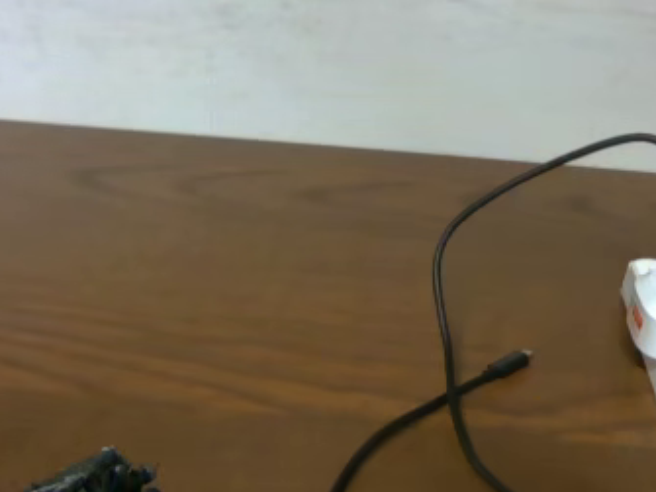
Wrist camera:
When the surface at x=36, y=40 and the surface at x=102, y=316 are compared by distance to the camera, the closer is the surface at x=102, y=316.
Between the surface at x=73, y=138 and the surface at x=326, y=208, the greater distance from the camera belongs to the surface at x=73, y=138.
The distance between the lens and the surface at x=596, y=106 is 56 centimeters.
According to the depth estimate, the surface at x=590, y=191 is 55 centimeters from the camera.
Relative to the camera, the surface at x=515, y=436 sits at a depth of 32 centimeters.
